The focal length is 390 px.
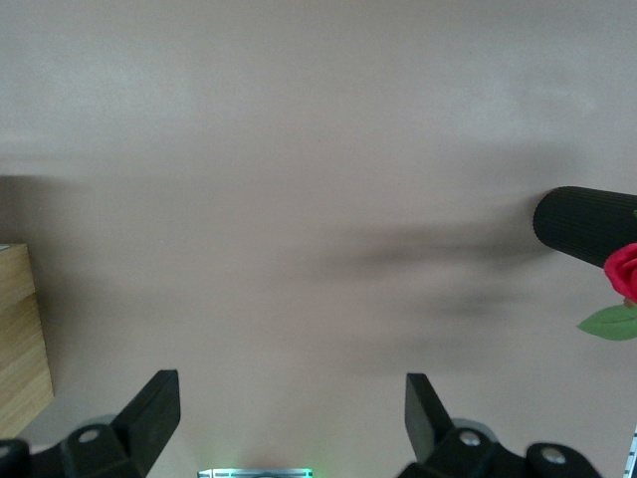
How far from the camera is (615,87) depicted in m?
0.535

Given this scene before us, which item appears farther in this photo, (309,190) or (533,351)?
(533,351)

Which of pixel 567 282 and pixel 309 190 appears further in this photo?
pixel 567 282

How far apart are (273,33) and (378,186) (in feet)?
0.815

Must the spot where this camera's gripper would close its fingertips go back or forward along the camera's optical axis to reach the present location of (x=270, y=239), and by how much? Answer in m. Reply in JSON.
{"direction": "forward", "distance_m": 0.403}

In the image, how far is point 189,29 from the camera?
49.7 centimetres

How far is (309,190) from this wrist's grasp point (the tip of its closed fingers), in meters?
0.410

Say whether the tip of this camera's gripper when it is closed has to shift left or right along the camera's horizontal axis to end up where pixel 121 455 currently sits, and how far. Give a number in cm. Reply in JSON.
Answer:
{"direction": "left", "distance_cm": 4.4}

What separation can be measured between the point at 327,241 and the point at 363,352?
19.1 cm

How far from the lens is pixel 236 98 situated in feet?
1.704

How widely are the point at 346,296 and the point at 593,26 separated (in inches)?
19.81

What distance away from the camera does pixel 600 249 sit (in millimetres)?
435

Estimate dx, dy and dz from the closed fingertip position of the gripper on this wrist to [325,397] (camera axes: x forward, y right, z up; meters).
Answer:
(0.468, 0.019, -0.199)

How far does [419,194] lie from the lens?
559mm

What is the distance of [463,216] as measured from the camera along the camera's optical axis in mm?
569

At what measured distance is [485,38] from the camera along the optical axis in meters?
0.513

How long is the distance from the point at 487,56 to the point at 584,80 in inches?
5.68

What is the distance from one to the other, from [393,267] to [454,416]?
29.1 cm

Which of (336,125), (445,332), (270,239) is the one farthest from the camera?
(445,332)

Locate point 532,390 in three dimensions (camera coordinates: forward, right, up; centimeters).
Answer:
(64.3, 35.7, -25.3)

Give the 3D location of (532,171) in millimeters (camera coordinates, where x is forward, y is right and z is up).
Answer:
(558, 309, 100)

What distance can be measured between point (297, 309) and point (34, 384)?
15.97 inches

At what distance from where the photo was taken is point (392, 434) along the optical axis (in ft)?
2.143

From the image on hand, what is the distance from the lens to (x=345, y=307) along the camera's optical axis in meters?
0.596

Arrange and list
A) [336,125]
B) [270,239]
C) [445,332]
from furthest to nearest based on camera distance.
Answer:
1. [445,332]
2. [270,239]
3. [336,125]

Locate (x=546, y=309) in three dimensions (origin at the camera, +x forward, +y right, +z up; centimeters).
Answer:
(60.9, 36.0, -10.9)
